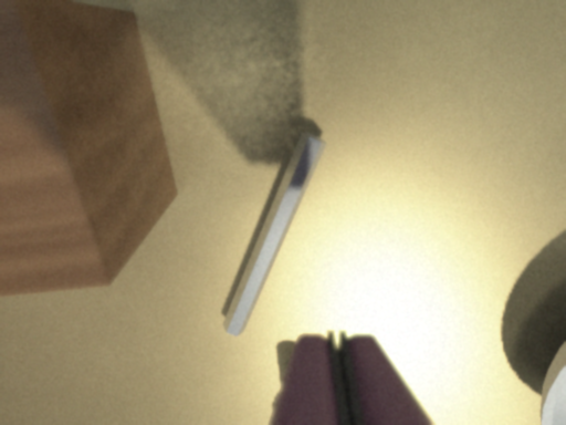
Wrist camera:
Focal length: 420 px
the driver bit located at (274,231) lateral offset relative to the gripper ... 1.3 cm to the left.
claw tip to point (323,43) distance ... 7.5 cm.
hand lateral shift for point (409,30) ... 2.0 cm to the right.
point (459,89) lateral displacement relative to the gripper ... 3.5 cm to the right.
